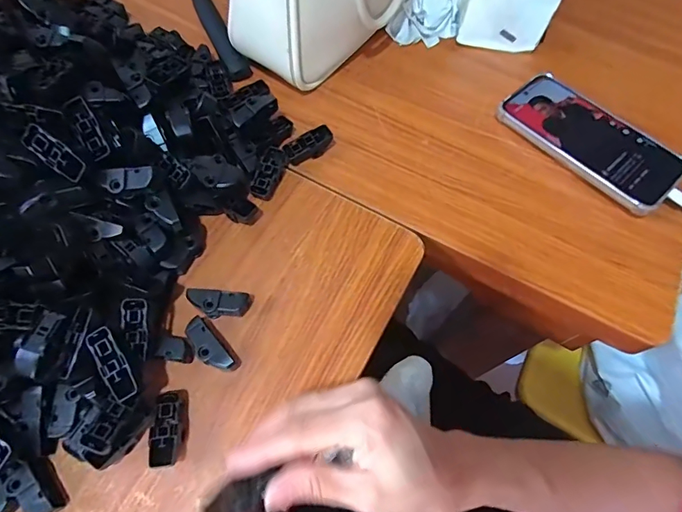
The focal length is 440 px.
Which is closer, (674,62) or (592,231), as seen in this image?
(592,231)

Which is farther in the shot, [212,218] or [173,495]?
[212,218]

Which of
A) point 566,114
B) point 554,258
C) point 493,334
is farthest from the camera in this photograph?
point 493,334

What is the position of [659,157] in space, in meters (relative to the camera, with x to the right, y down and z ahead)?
(0.295, -0.091, 0.403)

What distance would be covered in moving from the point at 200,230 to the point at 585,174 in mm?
347

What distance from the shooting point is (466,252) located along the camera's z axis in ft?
1.233

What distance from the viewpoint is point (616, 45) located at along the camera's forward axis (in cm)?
49.8

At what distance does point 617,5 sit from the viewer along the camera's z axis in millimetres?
519

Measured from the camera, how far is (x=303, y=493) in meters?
0.225

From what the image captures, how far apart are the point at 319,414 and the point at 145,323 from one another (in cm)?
14.2

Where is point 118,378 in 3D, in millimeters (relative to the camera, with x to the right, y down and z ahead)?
(-141, 77, 275)

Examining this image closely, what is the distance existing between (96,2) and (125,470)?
45.0cm

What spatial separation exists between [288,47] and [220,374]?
0.286 m

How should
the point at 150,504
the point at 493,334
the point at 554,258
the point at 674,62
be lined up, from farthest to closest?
the point at 493,334 → the point at 674,62 → the point at 554,258 → the point at 150,504

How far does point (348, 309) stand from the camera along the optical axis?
1.136 ft

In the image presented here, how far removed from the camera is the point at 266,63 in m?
0.421

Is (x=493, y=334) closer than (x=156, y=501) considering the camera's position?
No

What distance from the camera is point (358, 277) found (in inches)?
14.04

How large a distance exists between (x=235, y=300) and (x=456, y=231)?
19.7 cm

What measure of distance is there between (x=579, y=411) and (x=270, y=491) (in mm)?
533

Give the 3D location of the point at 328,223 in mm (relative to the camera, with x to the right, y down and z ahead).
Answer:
(-11, -29, 378)

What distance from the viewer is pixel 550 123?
420 millimetres

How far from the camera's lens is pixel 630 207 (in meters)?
0.386
